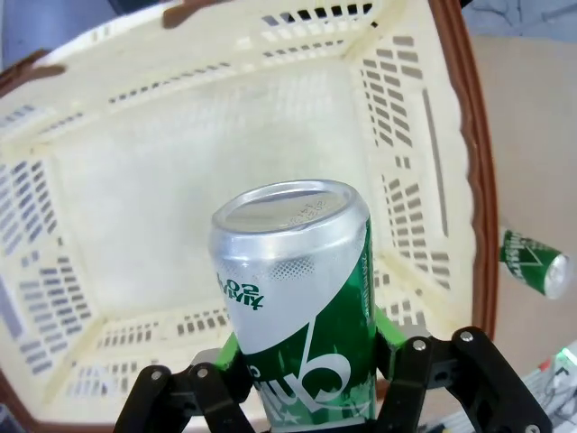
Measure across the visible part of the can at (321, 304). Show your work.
Physical span ~ 5.0 cm
Edge pixels: (228, 309), (373, 302)
Span in the image = sqrt((373 - 228)**2 + (309 - 302)**2) = 145 px
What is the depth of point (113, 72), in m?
0.181
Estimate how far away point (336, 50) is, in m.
0.291
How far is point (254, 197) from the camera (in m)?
0.119
